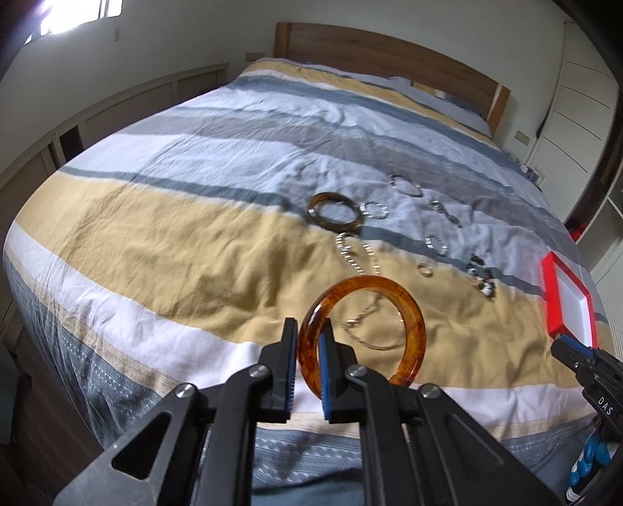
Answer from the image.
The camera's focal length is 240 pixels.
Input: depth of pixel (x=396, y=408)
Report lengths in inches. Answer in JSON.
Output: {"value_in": 2.2}
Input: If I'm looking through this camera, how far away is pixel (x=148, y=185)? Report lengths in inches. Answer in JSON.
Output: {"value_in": 12.2}
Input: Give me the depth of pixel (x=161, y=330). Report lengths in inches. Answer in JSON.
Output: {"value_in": 7.1}
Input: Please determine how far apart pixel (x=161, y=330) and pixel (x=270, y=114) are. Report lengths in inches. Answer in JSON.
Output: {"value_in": 25.1}
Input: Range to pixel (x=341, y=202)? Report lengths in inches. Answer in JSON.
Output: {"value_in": 13.4}
